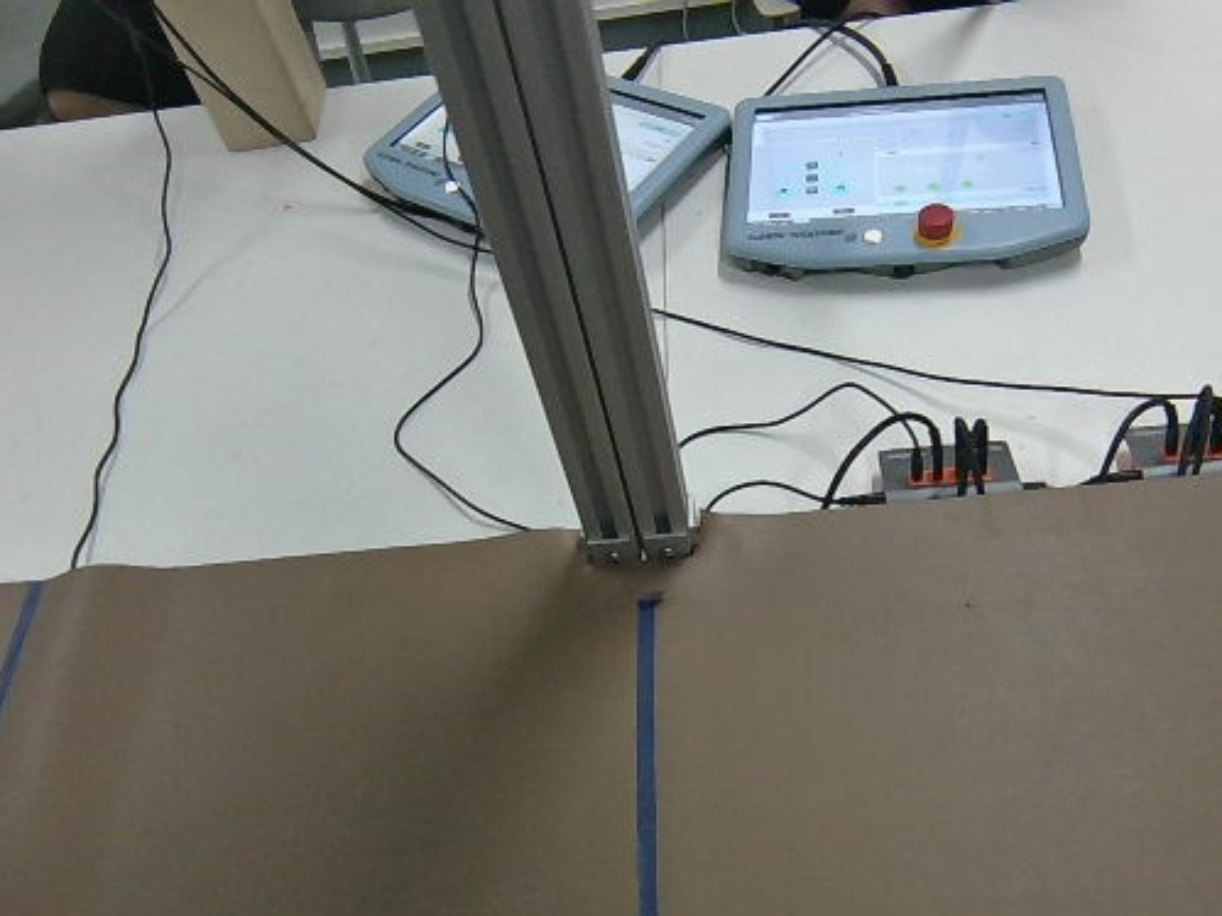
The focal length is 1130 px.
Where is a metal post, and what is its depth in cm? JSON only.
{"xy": [515, 62], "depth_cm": 43.3}
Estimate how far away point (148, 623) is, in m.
0.67
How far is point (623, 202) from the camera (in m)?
0.49
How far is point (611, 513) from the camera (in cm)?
63.4
